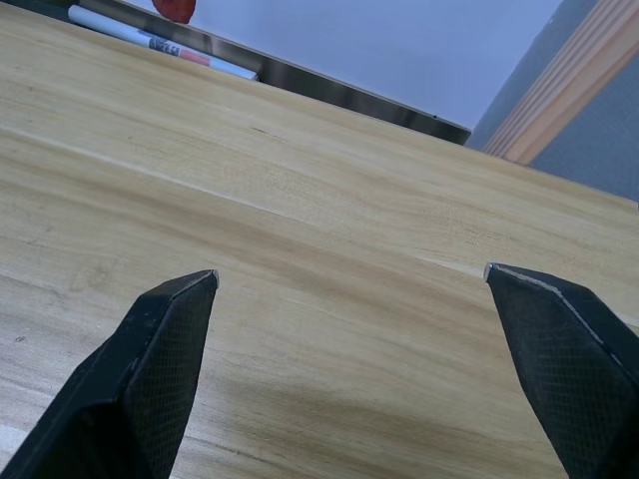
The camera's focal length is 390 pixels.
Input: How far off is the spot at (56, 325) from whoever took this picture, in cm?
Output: 17.3 centimeters
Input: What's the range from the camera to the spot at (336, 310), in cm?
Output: 20.6 centimeters
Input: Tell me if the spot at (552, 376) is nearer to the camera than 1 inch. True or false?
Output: false
